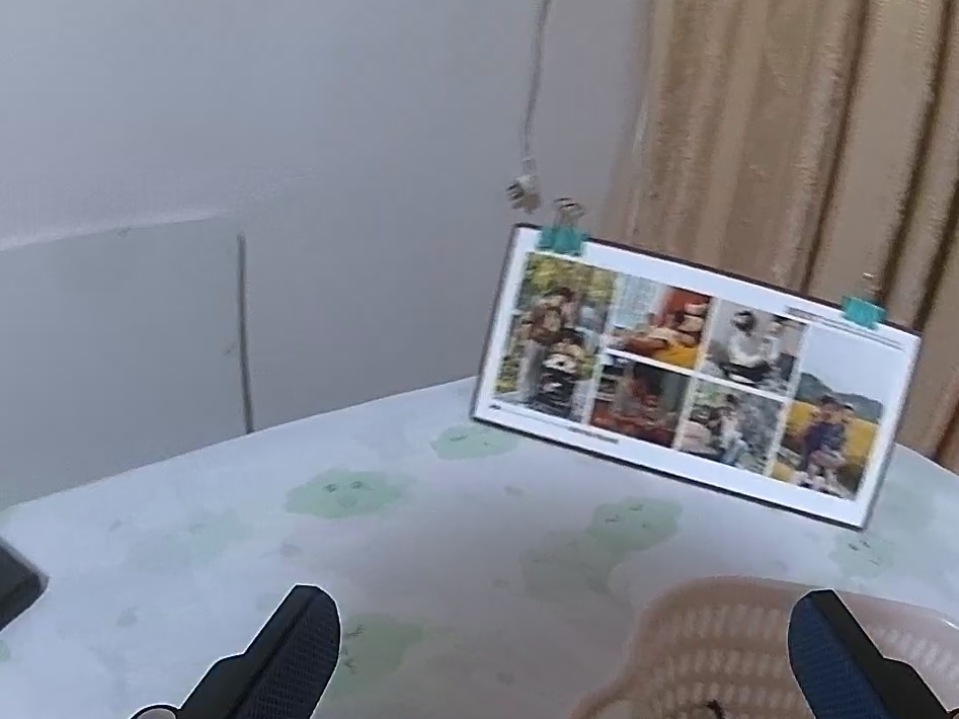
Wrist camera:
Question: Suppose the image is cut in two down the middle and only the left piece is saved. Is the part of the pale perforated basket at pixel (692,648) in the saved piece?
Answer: no

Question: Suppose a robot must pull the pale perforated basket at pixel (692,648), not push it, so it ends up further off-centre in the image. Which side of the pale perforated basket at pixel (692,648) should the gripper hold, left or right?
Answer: right

